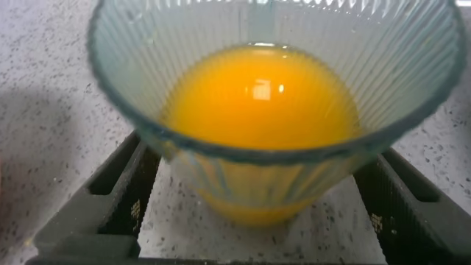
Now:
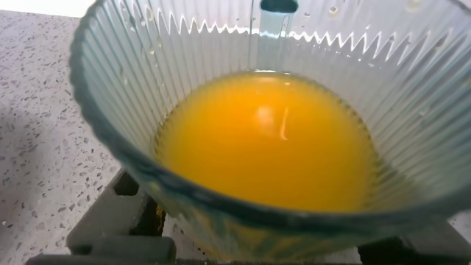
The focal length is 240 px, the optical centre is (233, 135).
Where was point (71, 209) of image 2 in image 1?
hidden
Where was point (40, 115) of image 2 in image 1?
[68, 90]
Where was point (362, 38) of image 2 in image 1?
out of view
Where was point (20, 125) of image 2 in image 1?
[54, 100]
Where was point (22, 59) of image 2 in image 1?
[45, 41]
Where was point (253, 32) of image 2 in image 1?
out of view
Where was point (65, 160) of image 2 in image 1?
[95, 127]
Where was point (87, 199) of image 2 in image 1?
hidden
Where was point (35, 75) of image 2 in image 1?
[59, 54]
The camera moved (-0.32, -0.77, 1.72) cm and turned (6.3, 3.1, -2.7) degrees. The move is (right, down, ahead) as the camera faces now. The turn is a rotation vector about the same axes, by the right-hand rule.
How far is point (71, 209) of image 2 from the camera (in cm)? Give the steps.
Match in image 1: hidden, so can't triangulate
Depth by eye ≈ 13.2 cm
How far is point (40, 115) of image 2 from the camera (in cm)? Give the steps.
Match in image 1: (68, 90)
Lens distortion: small
Corrected for the turn = (68, 90) rotated by (-6.3, -3.1, 2.7) degrees = (53, 107)
Disparity in x = 53 − 40 = 13 px
Pixels from centre = 53 − 233 = -180 px
Depth = (focal length × move right − pixels from centre × move ahead) / disparity = (240 × (-0.32) − (-180) × 1.72) / 13 = (-76.8 − (-309.6)) / 13 = 232.8 / 13 = 17.9 cm
